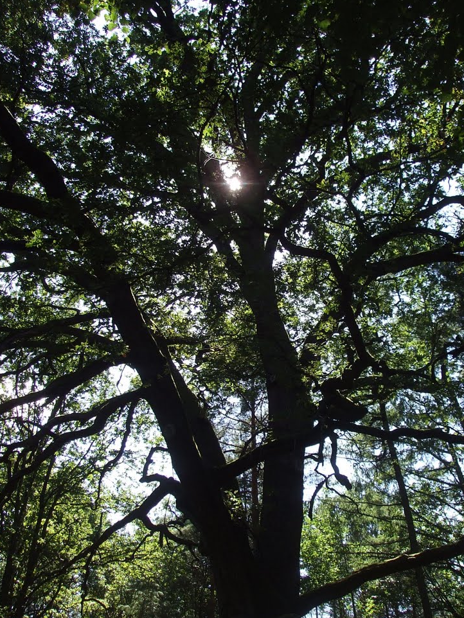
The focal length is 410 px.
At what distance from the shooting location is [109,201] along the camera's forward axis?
5283 millimetres

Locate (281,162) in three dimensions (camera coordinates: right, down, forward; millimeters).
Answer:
(568, -1691, 4786)

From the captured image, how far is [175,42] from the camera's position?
481cm

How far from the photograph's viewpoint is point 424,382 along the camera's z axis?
629 cm

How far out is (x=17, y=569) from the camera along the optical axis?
1262cm

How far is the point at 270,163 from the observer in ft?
16.4

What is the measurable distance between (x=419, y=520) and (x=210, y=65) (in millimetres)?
12784

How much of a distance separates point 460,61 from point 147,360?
15.1ft

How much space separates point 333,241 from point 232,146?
281cm

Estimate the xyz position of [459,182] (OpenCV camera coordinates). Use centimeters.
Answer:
(407, -227, 743)

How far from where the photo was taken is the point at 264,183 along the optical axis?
17.1 ft

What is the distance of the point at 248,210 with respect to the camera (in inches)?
231

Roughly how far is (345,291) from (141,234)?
9.86 feet

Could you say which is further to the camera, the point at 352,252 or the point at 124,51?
the point at 124,51

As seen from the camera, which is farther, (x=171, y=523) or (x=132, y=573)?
(x=132, y=573)

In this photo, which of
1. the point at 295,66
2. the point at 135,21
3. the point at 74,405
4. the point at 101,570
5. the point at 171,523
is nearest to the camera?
the point at 135,21

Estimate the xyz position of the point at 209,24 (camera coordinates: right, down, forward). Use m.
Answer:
(-0.26, -3.29, 4.75)

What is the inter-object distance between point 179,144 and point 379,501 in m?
20.6

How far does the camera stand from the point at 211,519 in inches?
208

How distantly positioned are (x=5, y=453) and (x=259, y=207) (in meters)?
4.67

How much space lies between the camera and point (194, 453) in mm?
5554

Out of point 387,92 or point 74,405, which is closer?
point 387,92

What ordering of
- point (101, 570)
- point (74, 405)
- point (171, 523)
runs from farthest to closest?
point (101, 570), point (74, 405), point (171, 523)
